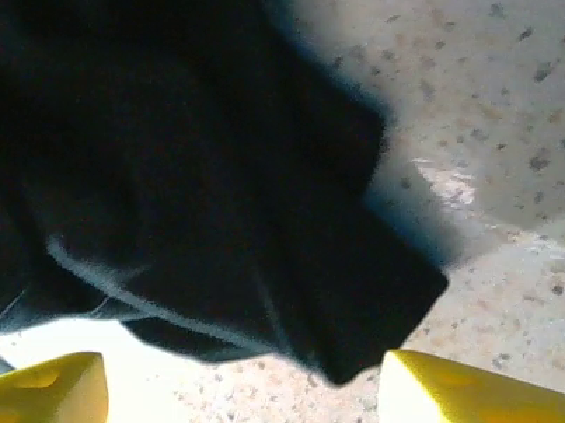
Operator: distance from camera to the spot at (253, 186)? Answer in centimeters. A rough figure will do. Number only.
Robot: 10
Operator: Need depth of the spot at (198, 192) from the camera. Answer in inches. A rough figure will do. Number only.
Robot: 4
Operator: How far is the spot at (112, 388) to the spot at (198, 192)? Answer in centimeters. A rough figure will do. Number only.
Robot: 16
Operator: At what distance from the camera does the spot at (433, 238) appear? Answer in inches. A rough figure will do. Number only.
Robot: 5
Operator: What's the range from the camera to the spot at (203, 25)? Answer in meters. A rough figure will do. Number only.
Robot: 0.10
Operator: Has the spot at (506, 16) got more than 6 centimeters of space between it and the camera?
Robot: Yes
